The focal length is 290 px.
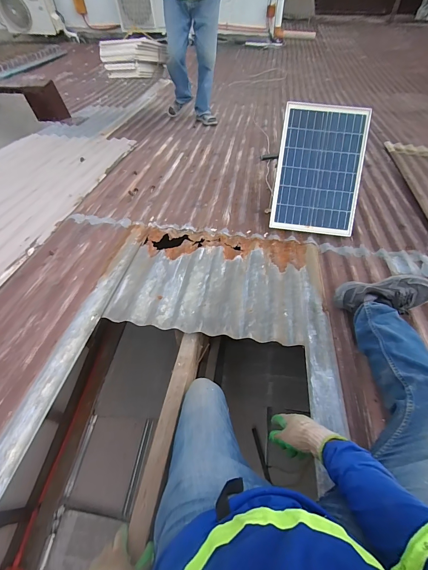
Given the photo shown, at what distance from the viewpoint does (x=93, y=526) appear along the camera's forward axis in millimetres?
1457

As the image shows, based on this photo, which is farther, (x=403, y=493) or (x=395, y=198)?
(x=395, y=198)

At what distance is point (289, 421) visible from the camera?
0.640 m

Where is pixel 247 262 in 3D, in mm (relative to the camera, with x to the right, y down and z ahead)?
(133, -91, 1169)

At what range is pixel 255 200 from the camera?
155.0cm

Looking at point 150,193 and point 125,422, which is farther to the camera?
point 125,422

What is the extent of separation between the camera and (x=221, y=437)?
2.097 ft

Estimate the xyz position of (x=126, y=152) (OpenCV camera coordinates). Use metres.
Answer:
(-0.605, -0.916, 2.020)

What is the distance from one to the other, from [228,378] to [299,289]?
89.8 cm

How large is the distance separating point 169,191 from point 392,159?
1573 millimetres

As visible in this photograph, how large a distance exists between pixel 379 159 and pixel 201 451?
217.0 cm

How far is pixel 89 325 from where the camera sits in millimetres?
929

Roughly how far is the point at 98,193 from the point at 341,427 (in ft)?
5.010

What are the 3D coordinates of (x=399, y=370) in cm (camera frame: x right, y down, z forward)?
(40.3, 18.6, 63.7)

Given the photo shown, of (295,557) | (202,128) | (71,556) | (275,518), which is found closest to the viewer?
(295,557)

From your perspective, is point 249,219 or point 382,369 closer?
point 382,369

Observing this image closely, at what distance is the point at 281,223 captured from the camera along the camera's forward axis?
131.9 centimetres

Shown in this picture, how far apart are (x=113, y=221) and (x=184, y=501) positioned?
46.02 inches

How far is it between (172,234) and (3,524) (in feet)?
5.036

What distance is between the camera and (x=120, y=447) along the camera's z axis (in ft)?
5.535

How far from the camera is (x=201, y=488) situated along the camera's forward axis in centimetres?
52.6

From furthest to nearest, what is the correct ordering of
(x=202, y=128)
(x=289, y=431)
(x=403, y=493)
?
(x=202, y=128) > (x=289, y=431) > (x=403, y=493)

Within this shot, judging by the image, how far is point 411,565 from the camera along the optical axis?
32.8 centimetres
